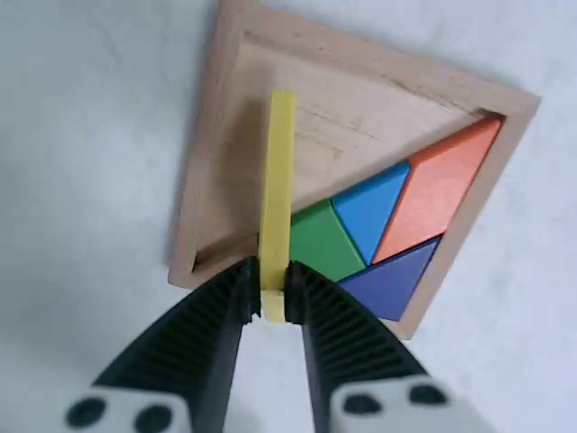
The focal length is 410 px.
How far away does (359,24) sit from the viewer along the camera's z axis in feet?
0.477

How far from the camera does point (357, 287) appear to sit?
0.600 feet

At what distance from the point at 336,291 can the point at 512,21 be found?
11.6 cm

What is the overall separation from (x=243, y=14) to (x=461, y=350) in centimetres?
18.4

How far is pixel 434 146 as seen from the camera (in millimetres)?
161

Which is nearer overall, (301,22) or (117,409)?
(117,409)

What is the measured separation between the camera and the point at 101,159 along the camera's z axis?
0.552 ft

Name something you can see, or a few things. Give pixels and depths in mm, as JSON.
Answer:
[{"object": "wooden tray", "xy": [379, 61], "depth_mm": 145}]

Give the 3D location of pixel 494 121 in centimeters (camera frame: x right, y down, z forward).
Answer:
(7.5, -3.6, 15.5)

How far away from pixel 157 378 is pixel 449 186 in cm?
12.8

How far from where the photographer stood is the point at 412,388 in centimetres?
7.6

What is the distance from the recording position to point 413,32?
0.146m

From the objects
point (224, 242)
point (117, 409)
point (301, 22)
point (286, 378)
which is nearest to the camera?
point (117, 409)

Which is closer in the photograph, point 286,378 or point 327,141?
point 327,141

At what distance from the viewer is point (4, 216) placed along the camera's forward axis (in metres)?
0.181

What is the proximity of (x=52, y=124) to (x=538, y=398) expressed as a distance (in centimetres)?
27.2

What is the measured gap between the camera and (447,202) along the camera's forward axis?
6.49 inches

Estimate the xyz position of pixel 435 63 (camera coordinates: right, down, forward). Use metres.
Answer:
(0.049, -0.054, 0.145)
